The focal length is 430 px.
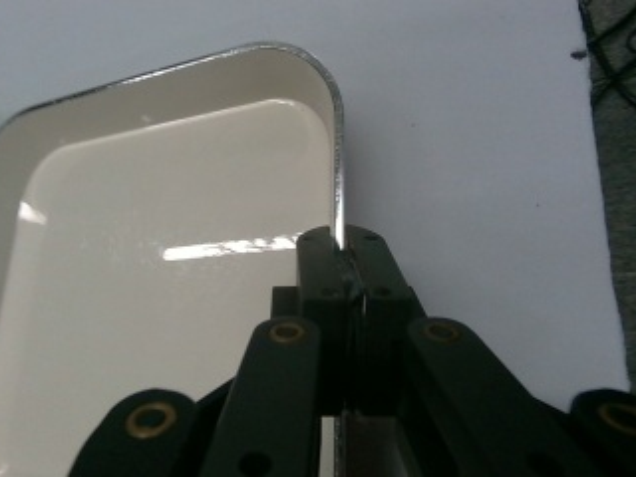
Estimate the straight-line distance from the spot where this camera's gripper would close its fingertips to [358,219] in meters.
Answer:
0.038

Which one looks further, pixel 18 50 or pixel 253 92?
pixel 18 50

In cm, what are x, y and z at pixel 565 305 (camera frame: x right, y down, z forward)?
(6.9, 1.9, 12.3)

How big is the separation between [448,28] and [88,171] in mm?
153

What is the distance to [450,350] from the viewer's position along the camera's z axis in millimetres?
67

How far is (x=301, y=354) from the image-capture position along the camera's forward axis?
6.7 cm

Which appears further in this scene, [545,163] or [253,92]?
[253,92]

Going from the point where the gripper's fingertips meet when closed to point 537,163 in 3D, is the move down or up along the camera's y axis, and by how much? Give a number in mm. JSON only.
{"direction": "up", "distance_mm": 31}

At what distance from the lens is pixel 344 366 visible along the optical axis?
0.263ft

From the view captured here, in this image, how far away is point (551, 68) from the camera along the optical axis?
0.140 metres

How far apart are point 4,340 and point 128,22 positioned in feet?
0.484

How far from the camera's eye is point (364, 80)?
16.0 cm

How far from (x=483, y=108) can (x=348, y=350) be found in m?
0.102

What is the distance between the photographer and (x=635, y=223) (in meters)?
0.739

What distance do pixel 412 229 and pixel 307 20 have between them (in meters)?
0.098

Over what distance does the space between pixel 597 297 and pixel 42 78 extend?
9.41 inches

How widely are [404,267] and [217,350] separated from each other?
6.3 cm

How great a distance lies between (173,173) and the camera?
166 millimetres

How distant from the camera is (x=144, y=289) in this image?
0.496 feet

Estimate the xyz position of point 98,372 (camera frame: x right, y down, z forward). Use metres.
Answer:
(-0.075, 0.046, 0.143)

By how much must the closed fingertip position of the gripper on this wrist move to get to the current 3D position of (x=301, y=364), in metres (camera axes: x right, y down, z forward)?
(-0.006, 0.010, -0.048)

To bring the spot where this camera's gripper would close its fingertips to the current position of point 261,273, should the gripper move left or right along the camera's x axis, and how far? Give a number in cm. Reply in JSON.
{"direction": "left", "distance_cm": 2.2}

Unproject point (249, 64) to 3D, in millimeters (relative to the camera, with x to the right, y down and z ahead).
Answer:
(-23, -58, 142)

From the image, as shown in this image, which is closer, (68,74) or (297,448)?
(297,448)

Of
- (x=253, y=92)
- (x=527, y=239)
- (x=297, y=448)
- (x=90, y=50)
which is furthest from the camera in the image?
(x=90, y=50)

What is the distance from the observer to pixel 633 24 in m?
0.821

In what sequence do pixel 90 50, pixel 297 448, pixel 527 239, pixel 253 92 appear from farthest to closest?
1. pixel 90 50
2. pixel 253 92
3. pixel 527 239
4. pixel 297 448
